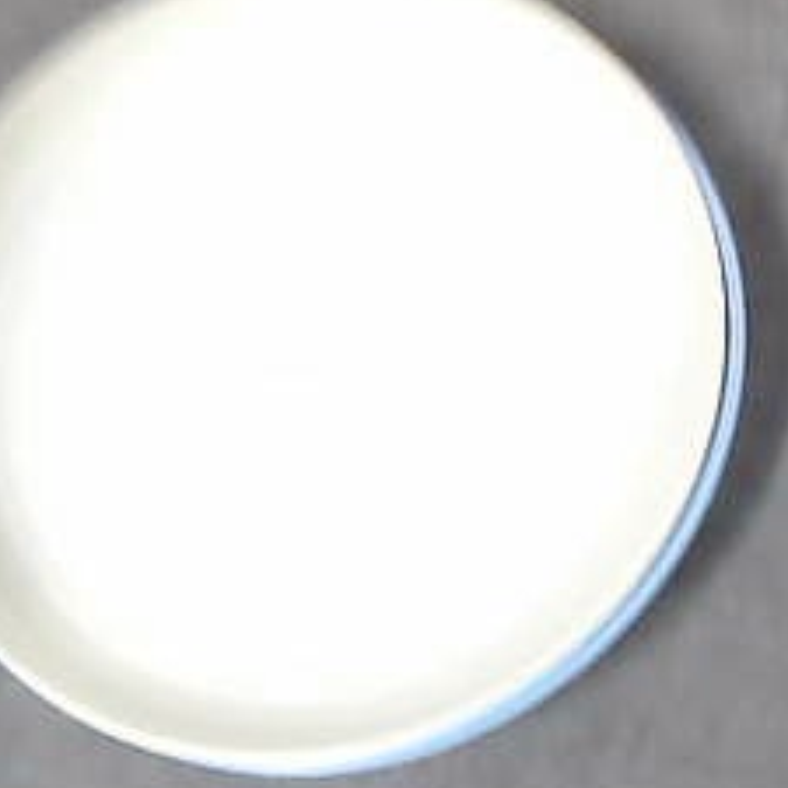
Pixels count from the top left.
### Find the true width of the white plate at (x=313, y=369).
Around 8.0in

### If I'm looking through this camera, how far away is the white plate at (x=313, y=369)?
Around 15.8in

